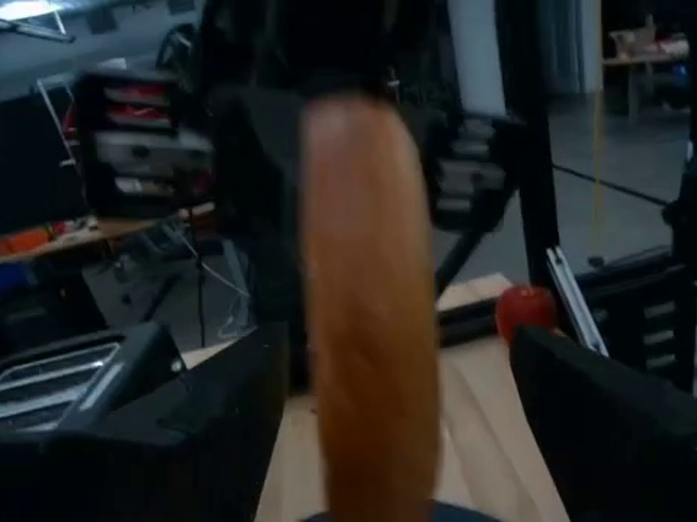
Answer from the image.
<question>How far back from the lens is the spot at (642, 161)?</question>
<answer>Around 368.6 cm.</answer>
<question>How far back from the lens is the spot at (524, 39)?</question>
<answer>Around 54.4 cm.</answer>
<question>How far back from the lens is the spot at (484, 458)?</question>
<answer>Around 46.2 cm.</answer>
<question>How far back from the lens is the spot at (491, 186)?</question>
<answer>Around 21.8 cm.</answer>
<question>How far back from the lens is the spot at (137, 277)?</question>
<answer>Around 378.8 cm.</answer>
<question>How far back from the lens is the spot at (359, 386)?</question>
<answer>Around 10.5 cm.</answer>
